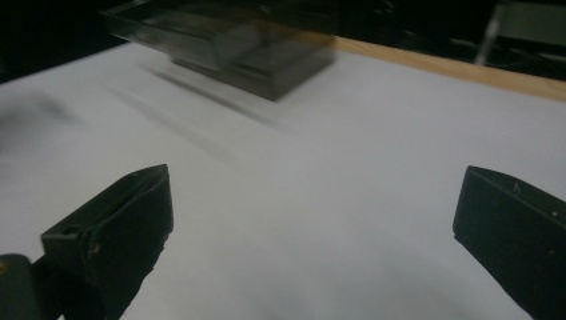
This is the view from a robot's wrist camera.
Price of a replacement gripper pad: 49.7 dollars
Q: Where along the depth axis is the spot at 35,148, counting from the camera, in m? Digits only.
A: 0.322
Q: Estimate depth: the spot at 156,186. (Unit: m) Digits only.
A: 0.078
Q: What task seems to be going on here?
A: It isn't clear, as the gripper is just over a white surface and holding nothing.
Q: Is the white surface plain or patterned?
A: Plain, with faint shadows or reflections
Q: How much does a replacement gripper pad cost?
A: 49.7 dollars
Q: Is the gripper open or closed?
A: The gripper is open, with its two fingers wide apart.
